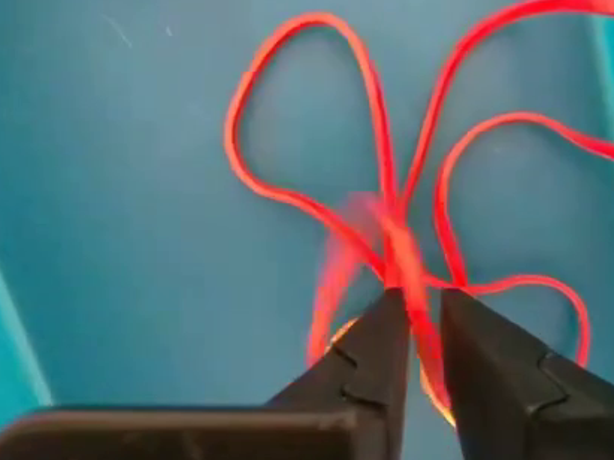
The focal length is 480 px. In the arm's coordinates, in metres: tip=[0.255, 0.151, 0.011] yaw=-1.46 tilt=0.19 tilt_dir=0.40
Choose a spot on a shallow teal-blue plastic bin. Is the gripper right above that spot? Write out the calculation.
Shallow teal-blue plastic bin: at (105, 278)
Where the gripper would land: (418, 289)
Gap right in the picture ≈ -0.081 m
Gap up in the picture ≈ 0.000 m
Picture right, in the arm's axes = (cos(yaw), sin(yaw)) = (cos(-1.46), sin(-1.46)) = (0.111, -0.994)
Picture up, in the arm's axes = (-sin(yaw), cos(yaw)) = (0.994, 0.111)
Move = gap right × picture right + gap up × picture up = -0.081 × (0.111, -0.994) + 0.000 × (0.994, 0.111) = (-0.009, 0.081) m
Goal = tip + move = (0.255, 0.151) + (-0.009, 0.081) = (0.246, 0.232) m
Length of the move = √((-0.009)² + 0.081²) = 0.081 m
Lined up (within 0.02 m)? 0.081 ≥ 0.02, so no
